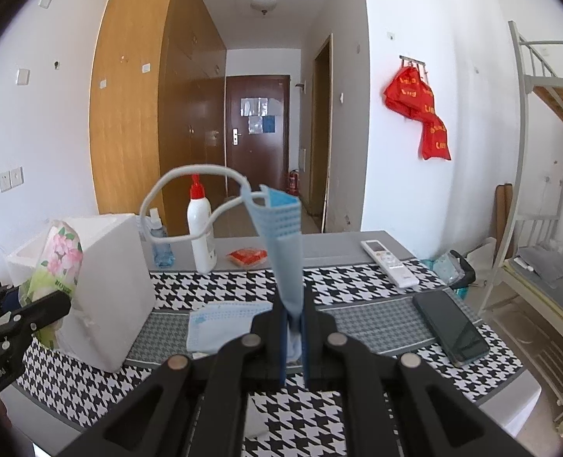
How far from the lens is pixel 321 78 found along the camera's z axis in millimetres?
2360

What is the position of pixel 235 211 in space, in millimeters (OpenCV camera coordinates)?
(-644, -235, 3275)

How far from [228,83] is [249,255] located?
148.51 inches

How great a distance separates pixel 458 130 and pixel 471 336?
163.2 cm

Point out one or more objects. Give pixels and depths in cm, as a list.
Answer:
- blue face mask (286,247): 8.4 cm

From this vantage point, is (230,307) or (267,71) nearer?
(230,307)

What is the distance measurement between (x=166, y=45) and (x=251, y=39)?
7.479 feet

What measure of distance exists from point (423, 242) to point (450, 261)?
259mm

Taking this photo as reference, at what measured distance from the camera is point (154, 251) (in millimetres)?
465

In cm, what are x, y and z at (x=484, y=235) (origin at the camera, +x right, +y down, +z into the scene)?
(183.3, 5.5, 158.3)

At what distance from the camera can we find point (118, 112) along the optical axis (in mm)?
1155

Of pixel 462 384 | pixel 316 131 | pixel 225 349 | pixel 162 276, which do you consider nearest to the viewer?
pixel 225 349

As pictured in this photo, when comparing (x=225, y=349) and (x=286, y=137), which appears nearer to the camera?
(x=225, y=349)

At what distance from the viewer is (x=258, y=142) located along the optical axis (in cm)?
369.5

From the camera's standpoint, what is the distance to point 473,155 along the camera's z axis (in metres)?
1.308

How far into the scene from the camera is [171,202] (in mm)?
1557

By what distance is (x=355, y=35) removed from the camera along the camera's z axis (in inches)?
45.98

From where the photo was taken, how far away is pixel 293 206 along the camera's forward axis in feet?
0.259
